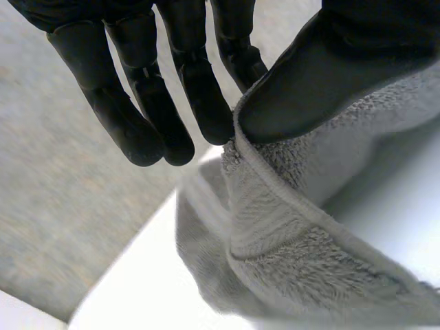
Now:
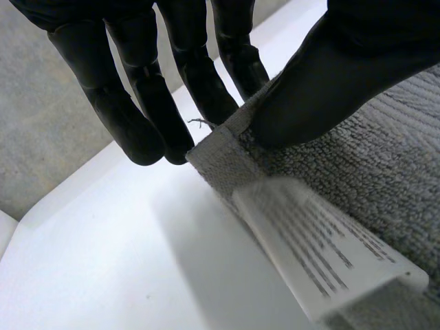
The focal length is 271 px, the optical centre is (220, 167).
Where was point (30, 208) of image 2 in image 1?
[76, 308]
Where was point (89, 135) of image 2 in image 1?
[119, 229]
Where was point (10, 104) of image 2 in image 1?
[53, 219]
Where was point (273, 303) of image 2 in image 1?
out of view
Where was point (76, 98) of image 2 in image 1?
[105, 201]
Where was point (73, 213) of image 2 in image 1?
[120, 314]
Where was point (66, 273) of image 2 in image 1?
out of view
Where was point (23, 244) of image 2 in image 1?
out of view
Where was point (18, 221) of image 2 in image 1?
[66, 323]
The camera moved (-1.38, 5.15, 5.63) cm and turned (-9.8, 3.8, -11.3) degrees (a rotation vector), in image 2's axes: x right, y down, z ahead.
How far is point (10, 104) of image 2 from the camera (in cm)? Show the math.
Same point in image 1: (53, 219)
Lens distortion: small
Without the rotation = (53, 219) rotated by (9.8, -3.8, 11.3) degrees = (26, 137)
Parallax in y = 137 − 104 = 33 px
Pixels from centre = 137 − 167 = -30 px
Depth = (focal length × move down − pixels from centre × move ahead) / parallax = (271 × 5.15 − (-30) × 5.63) / 33 = (1395.65 − (-168.9)) / 33 = 1564.55 / 33 = 47.4 cm
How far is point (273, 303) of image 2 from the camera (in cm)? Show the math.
Same point in image 1: out of view, so can't triangulate
Depth ≈ 12.1 cm
